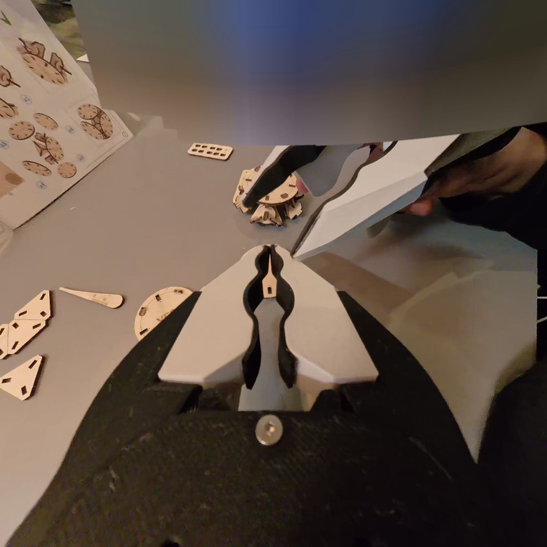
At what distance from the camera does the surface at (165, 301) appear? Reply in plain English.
The estimated depth of the surface at (165, 301) from the camera is 19.1cm.

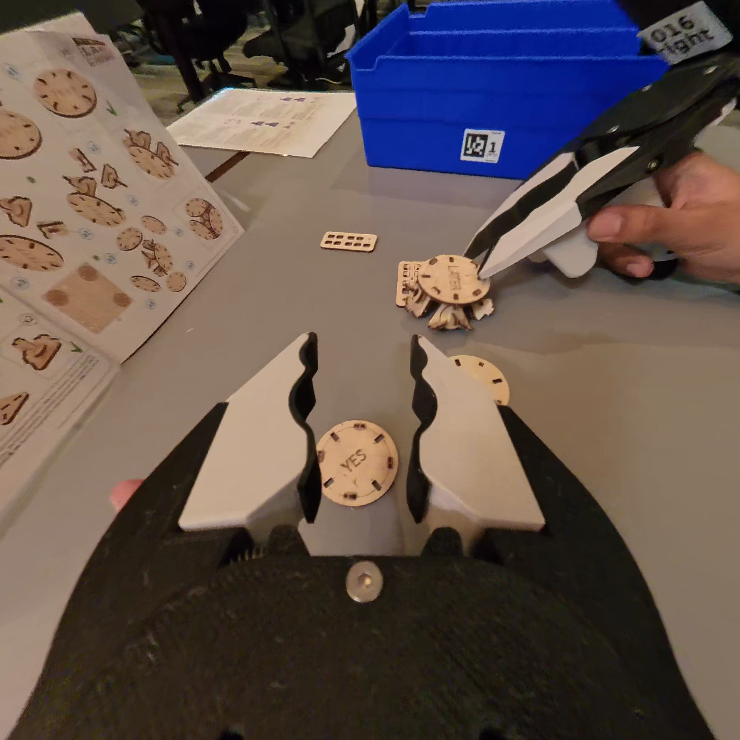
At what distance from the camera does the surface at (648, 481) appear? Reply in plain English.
The estimated depth of the surface at (648, 481) from the camera is 17.5cm.

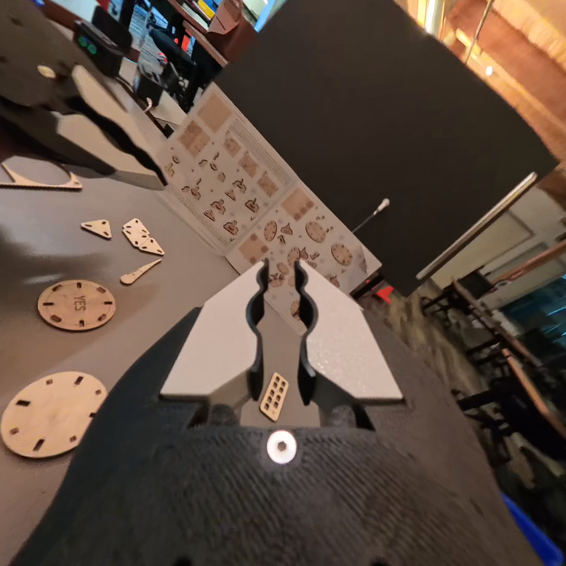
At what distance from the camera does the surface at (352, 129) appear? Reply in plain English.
The estimated depth of the surface at (352, 129) from the camera is 36.1cm.

